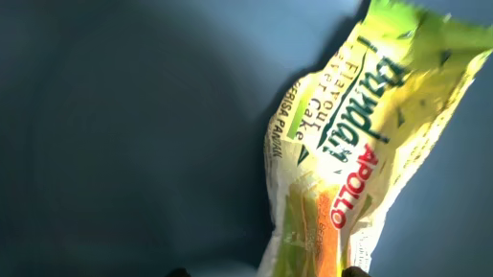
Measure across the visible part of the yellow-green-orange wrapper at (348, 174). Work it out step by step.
Physical size ~ 4.7 cm
Endpoints: (267, 133), (395, 198)
Size in the image = sqrt((395 - 267)**2 + (198 - 133)**2) = 144 px
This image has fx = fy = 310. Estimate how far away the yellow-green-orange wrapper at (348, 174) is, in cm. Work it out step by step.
Distance from the camera = focal length * physical size / size in the image = 310 * 4.7 / 144 = 10.1 cm
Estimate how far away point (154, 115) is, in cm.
10.6
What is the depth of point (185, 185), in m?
0.110
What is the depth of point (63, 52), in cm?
9.8
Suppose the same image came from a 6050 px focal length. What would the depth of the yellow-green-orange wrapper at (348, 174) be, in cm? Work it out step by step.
Distance from the camera = focal length * physical size / size in the image = 6050 * 4.7 / 144 = 197.5 cm
